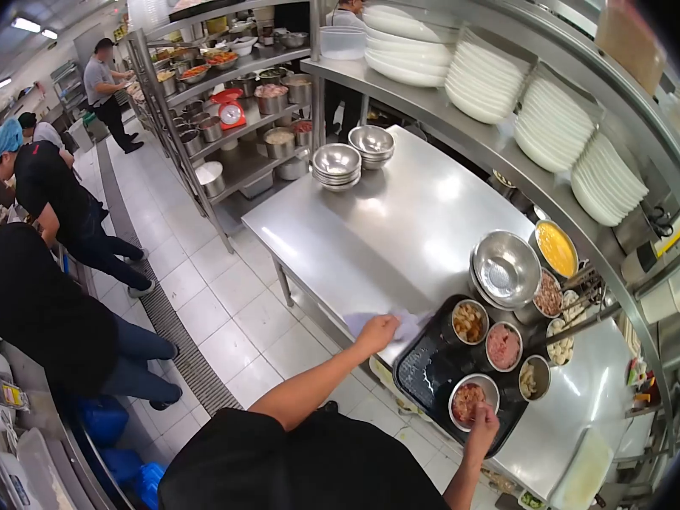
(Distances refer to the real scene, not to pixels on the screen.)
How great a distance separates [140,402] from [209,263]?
110.1 cm

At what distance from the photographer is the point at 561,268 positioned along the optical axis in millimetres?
690

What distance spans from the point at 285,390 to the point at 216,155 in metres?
1.643

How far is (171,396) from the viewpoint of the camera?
1160 millimetres

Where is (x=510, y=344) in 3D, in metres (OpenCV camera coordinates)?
(0.474, 0.239, 0.577)

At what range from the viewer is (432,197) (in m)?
1.050

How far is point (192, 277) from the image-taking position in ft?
5.325

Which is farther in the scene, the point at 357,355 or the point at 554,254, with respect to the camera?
the point at 554,254

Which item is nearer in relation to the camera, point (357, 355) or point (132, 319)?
point (357, 355)

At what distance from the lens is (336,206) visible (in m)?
0.912

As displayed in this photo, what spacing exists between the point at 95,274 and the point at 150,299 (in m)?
0.795

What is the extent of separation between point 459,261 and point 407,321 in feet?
1.618

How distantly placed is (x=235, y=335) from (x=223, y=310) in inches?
7.17

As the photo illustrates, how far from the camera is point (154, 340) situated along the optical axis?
1.152m

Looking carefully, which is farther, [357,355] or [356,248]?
[356,248]

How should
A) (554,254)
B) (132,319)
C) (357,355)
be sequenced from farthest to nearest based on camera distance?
1. (132,319)
2. (554,254)
3. (357,355)

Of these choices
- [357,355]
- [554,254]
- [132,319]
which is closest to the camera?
[357,355]

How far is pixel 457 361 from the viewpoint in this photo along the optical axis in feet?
2.417

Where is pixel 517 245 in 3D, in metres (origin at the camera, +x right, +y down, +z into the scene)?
(0.556, -0.035, 0.681)

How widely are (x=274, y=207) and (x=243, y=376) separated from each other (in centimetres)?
106.5

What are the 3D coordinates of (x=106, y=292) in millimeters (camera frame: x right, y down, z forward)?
(-1844, 277, 1439)

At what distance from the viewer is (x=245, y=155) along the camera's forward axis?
5.072ft

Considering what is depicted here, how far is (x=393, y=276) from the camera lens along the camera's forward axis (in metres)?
0.830
